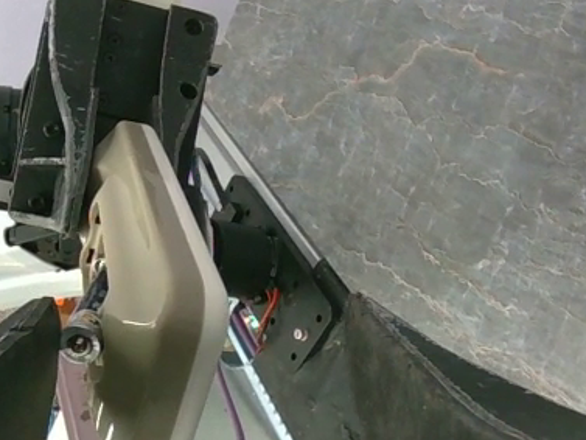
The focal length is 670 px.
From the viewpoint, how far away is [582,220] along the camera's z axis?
37.9cm

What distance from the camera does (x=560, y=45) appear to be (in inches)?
16.01

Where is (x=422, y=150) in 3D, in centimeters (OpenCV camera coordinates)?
(8.6, -4.8, 47.4)

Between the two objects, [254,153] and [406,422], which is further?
[254,153]

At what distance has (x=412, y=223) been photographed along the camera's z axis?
470 mm

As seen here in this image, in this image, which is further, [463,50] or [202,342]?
[463,50]

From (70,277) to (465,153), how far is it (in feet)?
0.951

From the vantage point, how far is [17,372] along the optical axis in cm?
10.8

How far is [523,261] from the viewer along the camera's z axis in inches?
15.77

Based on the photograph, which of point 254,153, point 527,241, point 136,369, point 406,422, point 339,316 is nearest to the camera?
point 406,422

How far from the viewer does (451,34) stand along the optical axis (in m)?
0.471

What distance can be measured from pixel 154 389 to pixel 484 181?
0.339 meters

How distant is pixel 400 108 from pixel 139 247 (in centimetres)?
37.9

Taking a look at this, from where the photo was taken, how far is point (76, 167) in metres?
0.205

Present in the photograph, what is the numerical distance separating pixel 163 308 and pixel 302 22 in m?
0.523

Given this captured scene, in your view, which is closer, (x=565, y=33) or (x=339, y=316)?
(x=565, y=33)

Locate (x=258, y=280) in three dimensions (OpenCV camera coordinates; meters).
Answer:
(-0.029, 0.049, 0.543)

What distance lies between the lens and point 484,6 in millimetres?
453

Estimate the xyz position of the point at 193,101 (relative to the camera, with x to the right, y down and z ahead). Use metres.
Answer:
(-0.040, -0.046, 0.263)

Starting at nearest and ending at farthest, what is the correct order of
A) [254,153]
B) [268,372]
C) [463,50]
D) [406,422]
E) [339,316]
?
[406,422], [463,50], [339,316], [268,372], [254,153]

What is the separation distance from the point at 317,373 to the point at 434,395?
42.3 cm

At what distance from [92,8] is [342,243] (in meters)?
0.300

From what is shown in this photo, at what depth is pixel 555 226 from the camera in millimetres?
389
